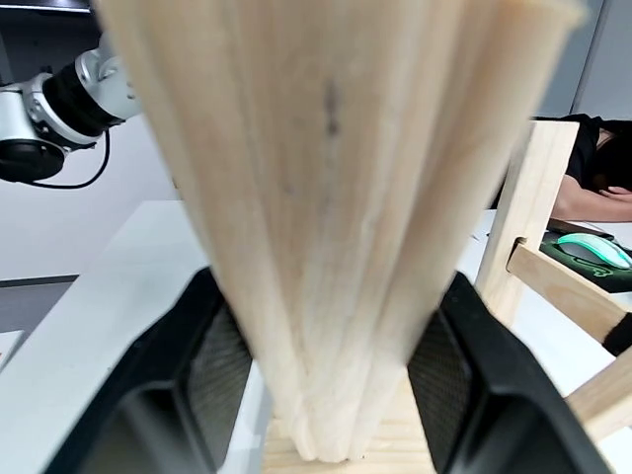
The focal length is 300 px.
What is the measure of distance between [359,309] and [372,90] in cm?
3.9

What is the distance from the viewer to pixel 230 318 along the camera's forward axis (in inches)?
2.53

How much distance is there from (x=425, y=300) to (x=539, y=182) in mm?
214

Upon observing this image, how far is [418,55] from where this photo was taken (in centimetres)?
4.1

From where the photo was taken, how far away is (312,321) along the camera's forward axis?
63mm

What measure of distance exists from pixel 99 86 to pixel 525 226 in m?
0.387

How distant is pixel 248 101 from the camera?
0.148ft

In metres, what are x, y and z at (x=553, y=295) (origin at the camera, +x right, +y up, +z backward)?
(0.158, -0.031, -0.206)

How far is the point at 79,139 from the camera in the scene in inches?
12.11

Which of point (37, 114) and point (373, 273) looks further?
point (37, 114)

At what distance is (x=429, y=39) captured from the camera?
1.57 inches

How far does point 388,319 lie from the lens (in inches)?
2.49

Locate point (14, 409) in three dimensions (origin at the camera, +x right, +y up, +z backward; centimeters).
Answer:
(-25.7, -13.3, -24.4)

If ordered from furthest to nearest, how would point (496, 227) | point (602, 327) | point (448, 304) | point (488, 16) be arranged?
point (496, 227), point (602, 327), point (448, 304), point (488, 16)

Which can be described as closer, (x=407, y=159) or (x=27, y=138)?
(x=407, y=159)

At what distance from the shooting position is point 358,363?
74 mm

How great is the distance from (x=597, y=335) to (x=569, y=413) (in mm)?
181

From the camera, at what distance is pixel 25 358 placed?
0.290 meters

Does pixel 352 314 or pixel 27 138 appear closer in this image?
pixel 352 314

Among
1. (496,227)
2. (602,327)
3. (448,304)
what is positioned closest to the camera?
(448,304)

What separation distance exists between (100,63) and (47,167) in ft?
0.413

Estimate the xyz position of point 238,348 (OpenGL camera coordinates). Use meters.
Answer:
(-0.019, -0.022, -0.068)
